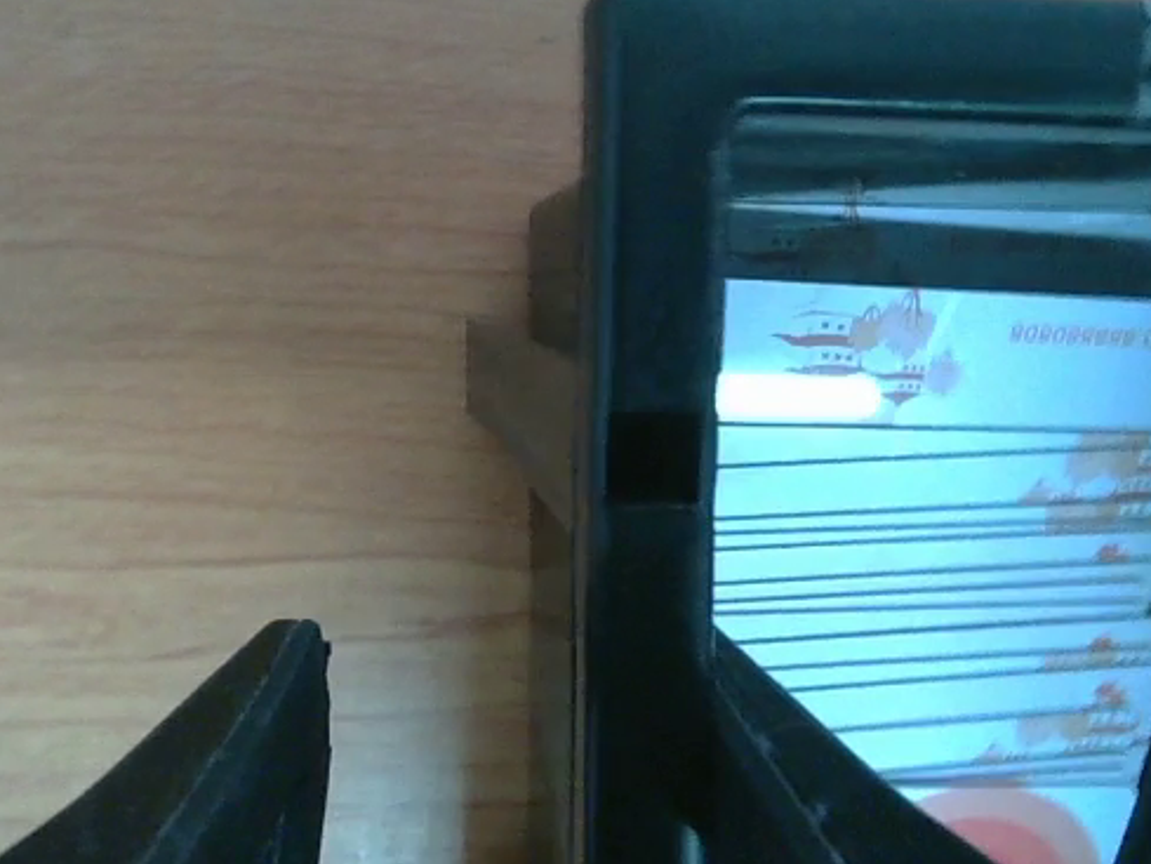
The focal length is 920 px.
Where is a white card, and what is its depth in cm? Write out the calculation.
Pixel: (813, 349)
Opposite edges: (972, 428), (977, 294)
Apparent size = √((977 − 972)² + (428 − 294)²) = 134 px
Actual size ≈ 2.0 cm
Depth = focal length × actual size / apparent size = 920 × 2.0 / 134 = 13.7 cm
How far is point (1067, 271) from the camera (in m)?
0.138
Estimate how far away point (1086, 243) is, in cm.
13.8
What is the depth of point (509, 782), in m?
0.149
